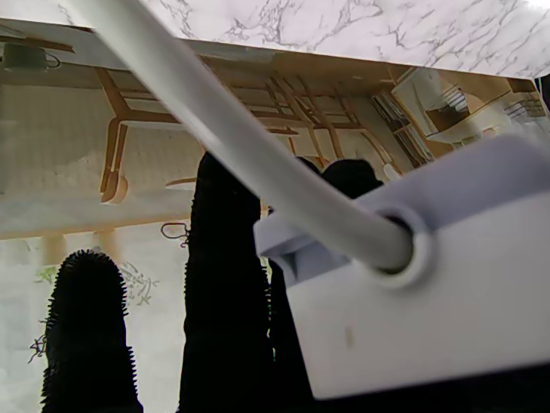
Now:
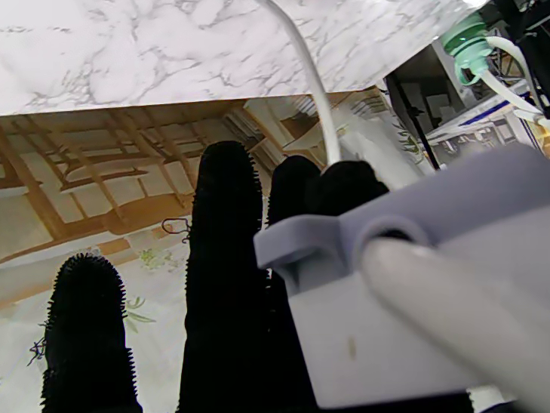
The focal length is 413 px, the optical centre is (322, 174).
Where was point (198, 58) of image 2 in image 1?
[383, 6]
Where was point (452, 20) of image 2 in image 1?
out of view
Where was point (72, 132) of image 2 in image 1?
[240, 87]
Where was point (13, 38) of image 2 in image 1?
out of view
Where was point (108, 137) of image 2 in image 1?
[268, 97]
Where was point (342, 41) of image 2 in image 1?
[531, 10]
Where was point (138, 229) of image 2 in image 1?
hidden
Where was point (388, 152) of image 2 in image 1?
hidden
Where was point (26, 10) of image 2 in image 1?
out of view
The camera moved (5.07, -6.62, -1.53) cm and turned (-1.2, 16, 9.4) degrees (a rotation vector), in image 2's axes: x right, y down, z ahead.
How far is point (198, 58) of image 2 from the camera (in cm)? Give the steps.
Same point in image 1: (383, 6)
Lens distortion: small
With the camera's turn undone = (383, 6) rotated by (1.2, -16, -9.4) degrees = (238, -4)
Shift in y = -4 - 58 = -62 px
Pixels from centre = -4 - 174 = -178 px
Depth = (focal length * move down - pixels from centre * move ahead) / shift = (413 * (-6.62) - (-178) * (-1.53)) / (-62) = (-2734.06 - 272.34) / (-62) = -3006.4 / (-62) = 48.5 cm
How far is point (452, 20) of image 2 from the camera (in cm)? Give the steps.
Same point in image 1: out of view, so can't triangulate
Estimated depth ≈ 75.1 cm
